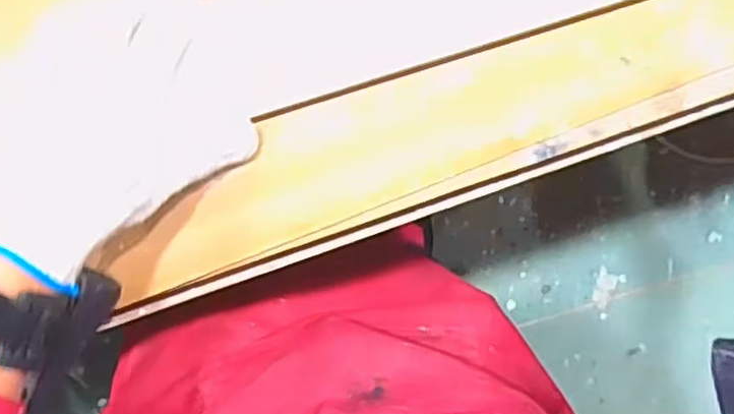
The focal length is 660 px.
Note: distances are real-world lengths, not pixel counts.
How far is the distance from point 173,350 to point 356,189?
0.678 ft

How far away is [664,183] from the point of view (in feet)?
3.897

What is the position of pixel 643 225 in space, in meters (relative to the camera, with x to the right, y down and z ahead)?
(0.450, 0.027, 1.187)

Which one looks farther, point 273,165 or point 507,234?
point 507,234

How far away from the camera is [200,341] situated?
48.1 cm

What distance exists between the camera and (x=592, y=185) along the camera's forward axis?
118.3 centimetres

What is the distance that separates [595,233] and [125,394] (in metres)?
0.907

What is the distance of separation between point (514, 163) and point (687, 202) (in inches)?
35.65

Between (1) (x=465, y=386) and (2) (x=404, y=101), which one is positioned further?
(1) (x=465, y=386)

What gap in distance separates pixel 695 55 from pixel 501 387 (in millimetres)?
218

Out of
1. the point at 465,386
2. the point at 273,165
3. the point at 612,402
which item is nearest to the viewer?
the point at 273,165

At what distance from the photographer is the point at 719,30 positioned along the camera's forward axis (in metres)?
0.388

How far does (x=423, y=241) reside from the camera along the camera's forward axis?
1121 mm

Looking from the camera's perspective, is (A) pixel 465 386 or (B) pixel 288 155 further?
(A) pixel 465 386

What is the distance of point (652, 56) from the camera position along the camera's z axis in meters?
0.386

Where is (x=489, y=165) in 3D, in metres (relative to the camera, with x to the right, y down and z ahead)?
(0.066, -0.024, 0.381)

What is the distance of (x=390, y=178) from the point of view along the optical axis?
14.84 inches

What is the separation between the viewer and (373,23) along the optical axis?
37.0cm

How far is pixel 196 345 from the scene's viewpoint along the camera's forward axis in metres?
0.478

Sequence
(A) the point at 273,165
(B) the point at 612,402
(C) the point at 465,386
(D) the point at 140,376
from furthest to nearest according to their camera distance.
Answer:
(B) the point at 612,402
(D) the point at 140,376
(C) the point at 465,386
(A) the point at 273,165

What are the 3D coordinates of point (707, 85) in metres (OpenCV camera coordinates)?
(0.182, -0.067, 0.389)

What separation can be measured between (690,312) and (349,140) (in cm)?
96.9

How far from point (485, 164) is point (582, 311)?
0.866 m
